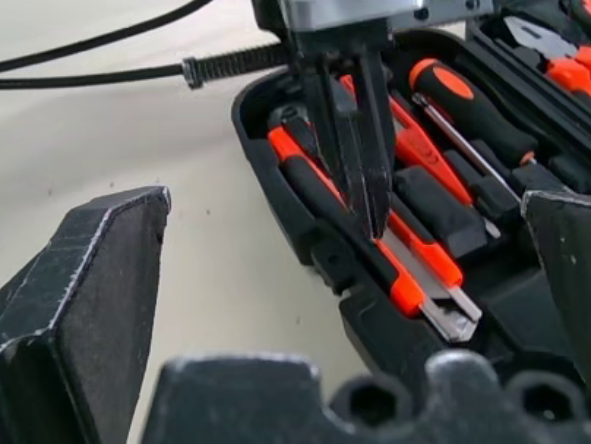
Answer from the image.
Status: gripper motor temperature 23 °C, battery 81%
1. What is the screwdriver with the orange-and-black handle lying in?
The screwdriver is lying in an open black tool case.
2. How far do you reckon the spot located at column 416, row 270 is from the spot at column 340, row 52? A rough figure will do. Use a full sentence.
Going straight from the spot located at column 416, row 270 to the spot at column 340, row 52 covers 4 inches.
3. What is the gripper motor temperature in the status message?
The gripper motor temperature is 23 °C.
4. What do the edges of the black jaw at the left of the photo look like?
They are scuffed, with pale worn marks along the black edges.
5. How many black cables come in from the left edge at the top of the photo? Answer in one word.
Two
